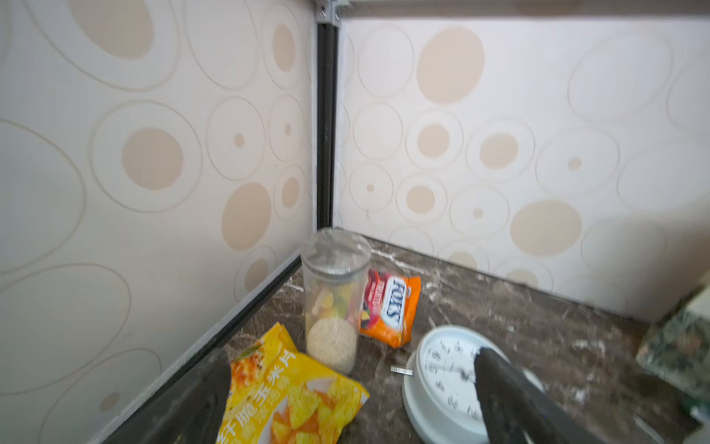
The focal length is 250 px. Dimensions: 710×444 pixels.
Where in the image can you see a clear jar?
[334, 296]

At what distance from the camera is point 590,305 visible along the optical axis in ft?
1.506

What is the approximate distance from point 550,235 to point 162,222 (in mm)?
594

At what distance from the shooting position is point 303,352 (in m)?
0.311

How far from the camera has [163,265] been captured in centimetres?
28.2

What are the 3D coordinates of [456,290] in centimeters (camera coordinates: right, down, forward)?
(18.1, 11.2, 43.1)

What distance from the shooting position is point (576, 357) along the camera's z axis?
0.338 m

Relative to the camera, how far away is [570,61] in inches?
13.83

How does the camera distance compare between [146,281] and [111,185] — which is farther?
[146,281]

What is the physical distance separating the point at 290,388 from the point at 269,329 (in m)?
0.092

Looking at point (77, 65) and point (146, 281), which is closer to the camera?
point (77, 65)

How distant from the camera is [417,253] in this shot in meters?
0.513

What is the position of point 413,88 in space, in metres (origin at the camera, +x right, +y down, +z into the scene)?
(0.111, -0.223, 0.442)

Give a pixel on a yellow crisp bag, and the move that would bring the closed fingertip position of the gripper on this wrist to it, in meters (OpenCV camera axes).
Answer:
(292, 400), offset (-0.055, 0.104, 0.134)

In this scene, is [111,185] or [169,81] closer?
[111,185]

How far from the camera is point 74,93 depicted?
187 millimetres

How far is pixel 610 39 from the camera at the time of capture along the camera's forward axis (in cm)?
32.8

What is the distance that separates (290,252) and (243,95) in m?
0.293

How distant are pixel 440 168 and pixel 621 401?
0.379 metres

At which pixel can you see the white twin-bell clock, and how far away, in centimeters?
(446, 376), 25.8 centimeters
